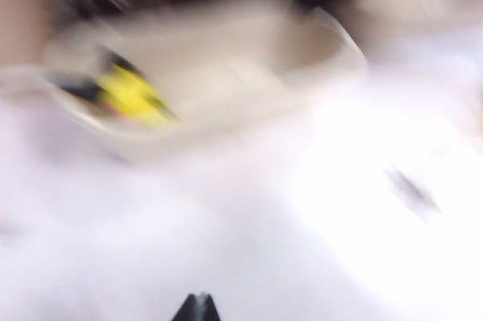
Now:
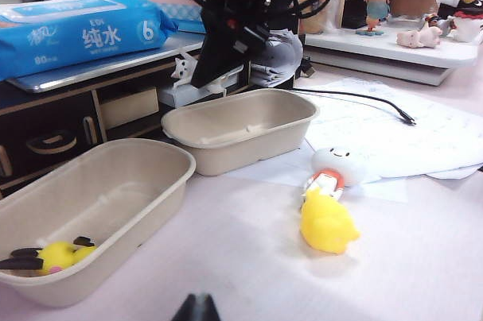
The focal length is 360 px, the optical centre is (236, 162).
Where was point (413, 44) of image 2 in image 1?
out of view
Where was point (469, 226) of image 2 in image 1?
out of view
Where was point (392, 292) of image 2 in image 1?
out of view
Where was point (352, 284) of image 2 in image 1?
out of view
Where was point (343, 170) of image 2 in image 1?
out of view
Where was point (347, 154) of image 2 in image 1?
out of view
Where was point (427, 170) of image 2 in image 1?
out of view
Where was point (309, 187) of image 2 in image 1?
out of view
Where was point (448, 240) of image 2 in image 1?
out of view
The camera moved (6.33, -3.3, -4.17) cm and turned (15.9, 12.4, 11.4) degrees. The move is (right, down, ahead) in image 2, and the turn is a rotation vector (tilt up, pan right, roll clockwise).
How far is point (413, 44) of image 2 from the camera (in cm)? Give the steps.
Same point in image 1: out of view, so can't triangulate
Depth by eye ≈ 64.1 cm
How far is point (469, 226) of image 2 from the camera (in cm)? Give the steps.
Same point in image 1: out of view, so can't triangulate
Depth by eye ≈ 32.1 cm
